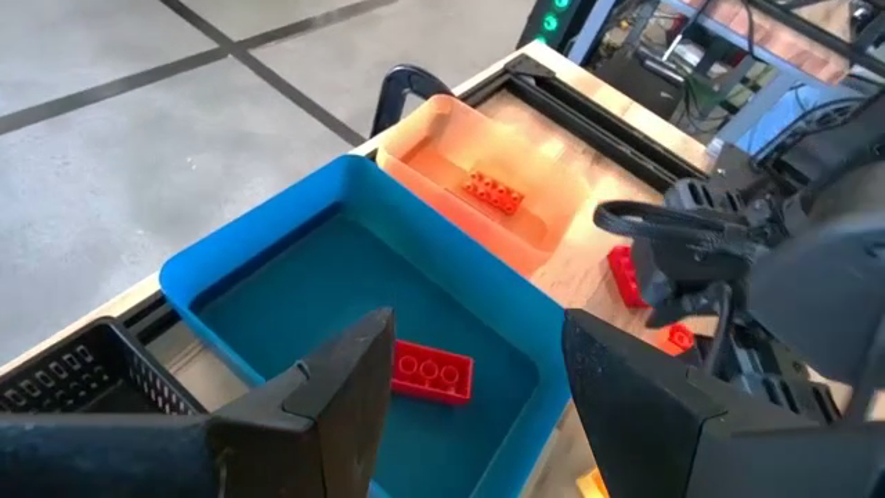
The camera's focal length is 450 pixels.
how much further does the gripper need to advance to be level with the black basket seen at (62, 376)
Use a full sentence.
The approach-axis offset between the TCP and the black basket seen at (62, 376) is 11.8 cm.
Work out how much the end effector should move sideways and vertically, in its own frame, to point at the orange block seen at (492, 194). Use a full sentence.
It's 4.0 cm to the right and 5.0 cm down in the gripper's frame.
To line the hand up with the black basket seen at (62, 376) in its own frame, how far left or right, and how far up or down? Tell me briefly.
Move 23.0 cm to the left and 9.8 cm down.
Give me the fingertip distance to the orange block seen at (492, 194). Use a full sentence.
The orange block seen at (492, 194) sits 38.7 cm from the gripper's fingertips.
